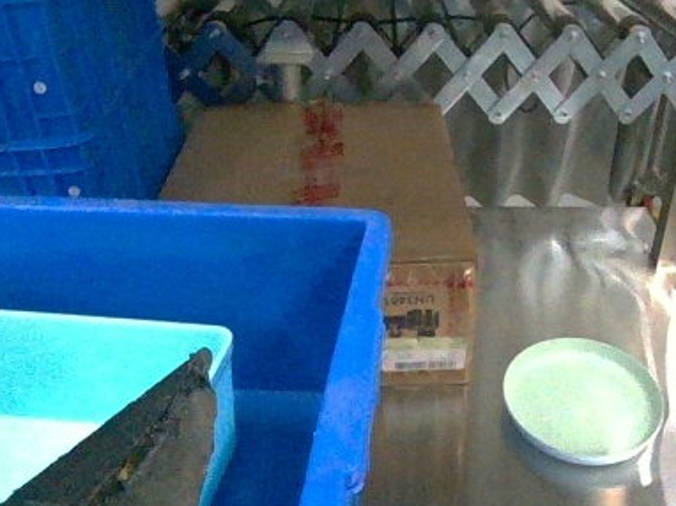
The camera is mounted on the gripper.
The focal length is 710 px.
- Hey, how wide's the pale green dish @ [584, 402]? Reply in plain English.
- For the pale green dish @ [584, 402], the width is 184 mm.
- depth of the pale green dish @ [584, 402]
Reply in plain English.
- In this image, the depth of the pale green dish @ [584, 402] is roughly 838 mm.
